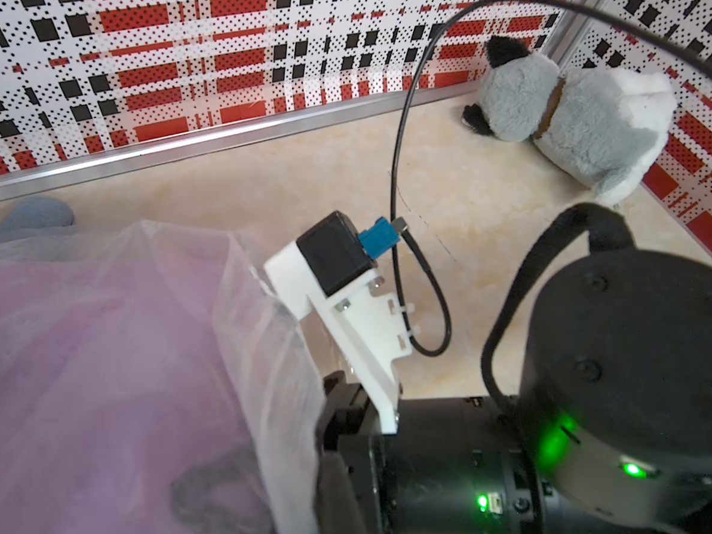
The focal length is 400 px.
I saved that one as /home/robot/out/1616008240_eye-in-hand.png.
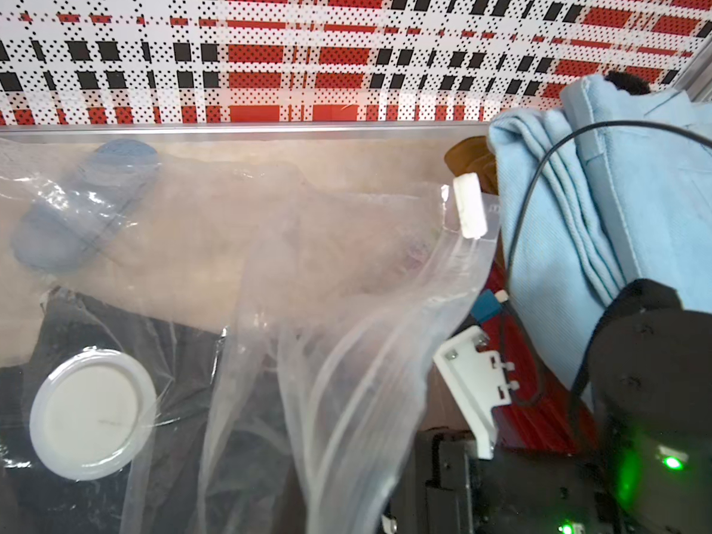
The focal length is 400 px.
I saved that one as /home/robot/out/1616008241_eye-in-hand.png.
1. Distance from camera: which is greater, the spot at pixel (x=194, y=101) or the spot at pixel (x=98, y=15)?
the spot at pixel (x=194, y=101)
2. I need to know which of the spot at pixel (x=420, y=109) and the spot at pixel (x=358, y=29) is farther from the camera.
the spot at pixel (x=420, y=109)
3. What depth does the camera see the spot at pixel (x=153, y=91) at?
0.471 metres
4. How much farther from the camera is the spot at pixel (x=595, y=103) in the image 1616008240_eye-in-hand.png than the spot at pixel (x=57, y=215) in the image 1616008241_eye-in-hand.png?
0.199 metres
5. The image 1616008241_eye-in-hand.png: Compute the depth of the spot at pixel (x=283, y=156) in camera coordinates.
0.478 metres
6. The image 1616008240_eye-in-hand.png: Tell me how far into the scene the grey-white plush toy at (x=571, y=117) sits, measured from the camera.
0.546 metres
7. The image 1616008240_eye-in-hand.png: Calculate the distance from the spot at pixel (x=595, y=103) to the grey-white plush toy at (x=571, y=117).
0.029 metres
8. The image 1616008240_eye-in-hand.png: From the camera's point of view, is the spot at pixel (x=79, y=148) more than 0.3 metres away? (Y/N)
Y
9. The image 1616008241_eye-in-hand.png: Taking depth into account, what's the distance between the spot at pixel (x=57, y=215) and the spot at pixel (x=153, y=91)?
0.215 metres
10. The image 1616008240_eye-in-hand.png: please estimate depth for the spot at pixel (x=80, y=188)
0.428 metres
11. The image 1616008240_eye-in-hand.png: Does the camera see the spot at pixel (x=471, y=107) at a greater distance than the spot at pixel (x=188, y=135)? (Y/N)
Y
